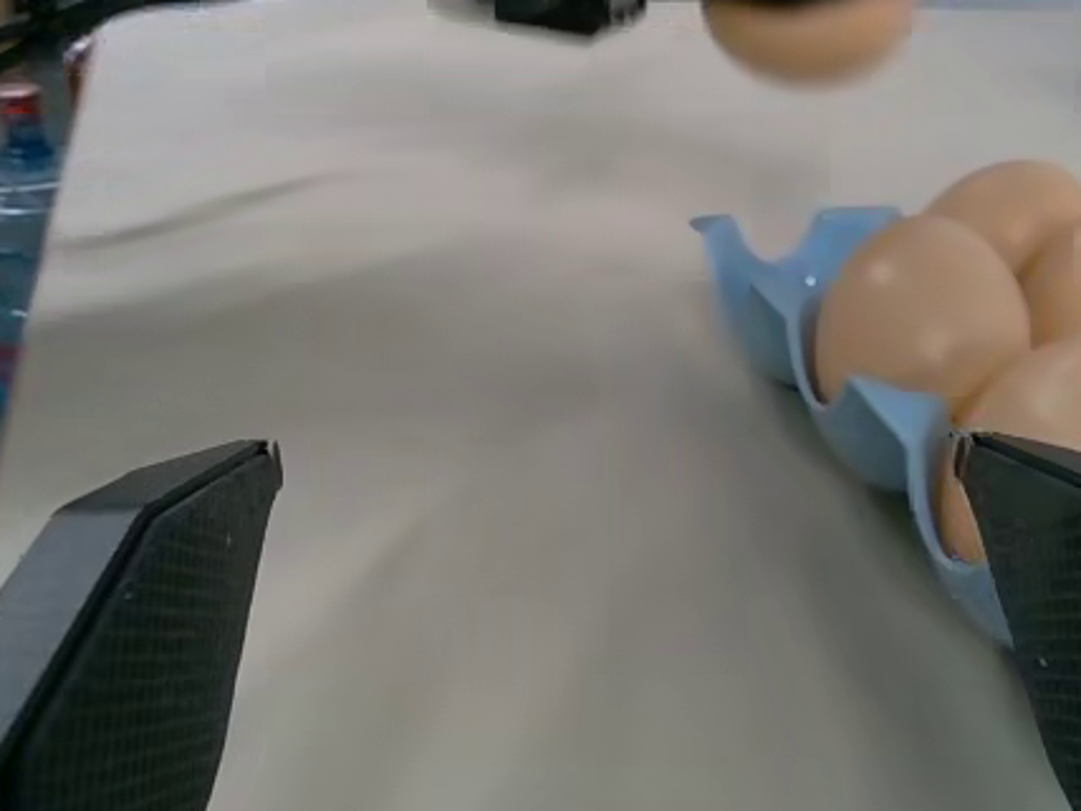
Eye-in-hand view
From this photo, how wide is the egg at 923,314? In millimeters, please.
40 mm.
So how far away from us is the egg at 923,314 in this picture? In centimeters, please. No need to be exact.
19 cm.
